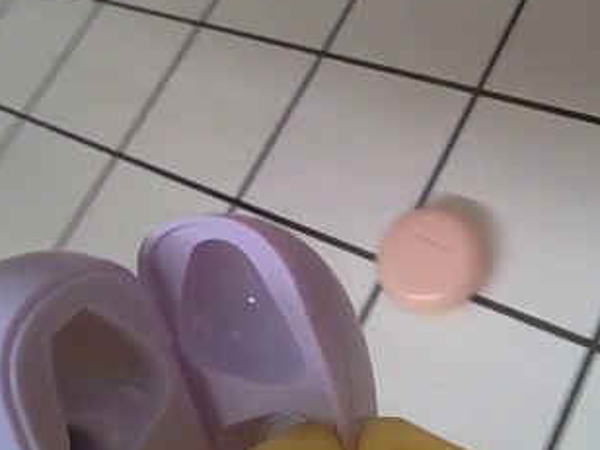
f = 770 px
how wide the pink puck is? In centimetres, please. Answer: 4.8cm.
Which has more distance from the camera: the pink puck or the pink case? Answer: The pink puck.
